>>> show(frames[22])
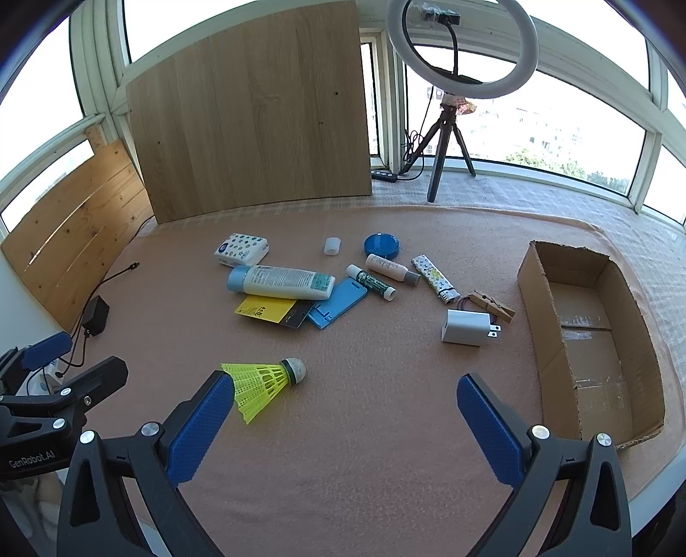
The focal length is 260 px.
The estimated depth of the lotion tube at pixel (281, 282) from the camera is 0.32 m.
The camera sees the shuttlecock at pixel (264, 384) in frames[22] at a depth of 0.22 m.
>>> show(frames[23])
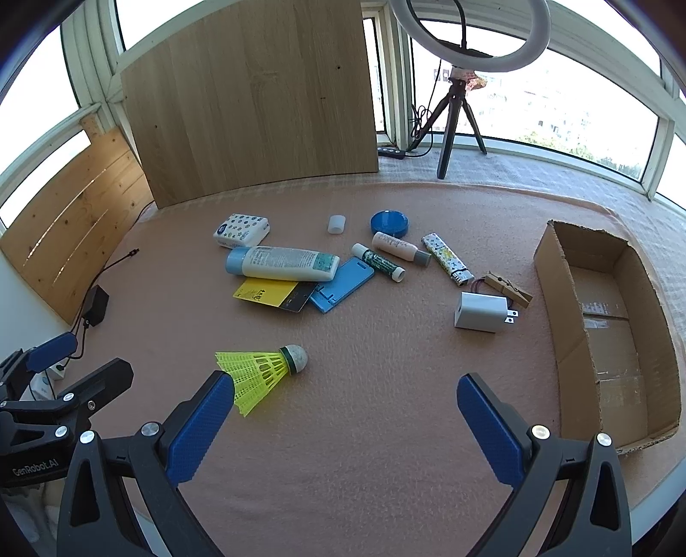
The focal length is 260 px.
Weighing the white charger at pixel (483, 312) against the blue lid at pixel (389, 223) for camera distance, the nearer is the white charger.
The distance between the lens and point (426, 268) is 0.30 m.
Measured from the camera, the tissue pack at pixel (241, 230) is 0.34 m away.
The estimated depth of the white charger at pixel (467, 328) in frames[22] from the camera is 0.24 m.
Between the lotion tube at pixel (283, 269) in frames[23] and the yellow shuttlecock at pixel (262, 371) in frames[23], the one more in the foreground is the yellow shuttlecock.
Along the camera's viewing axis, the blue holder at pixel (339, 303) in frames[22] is 0.32 m out.
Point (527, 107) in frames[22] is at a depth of 0.41 m.
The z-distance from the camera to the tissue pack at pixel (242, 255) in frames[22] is 0.36 m.
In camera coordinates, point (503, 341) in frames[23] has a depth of 0.23 m.
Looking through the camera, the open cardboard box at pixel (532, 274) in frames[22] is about 0.26 m away.
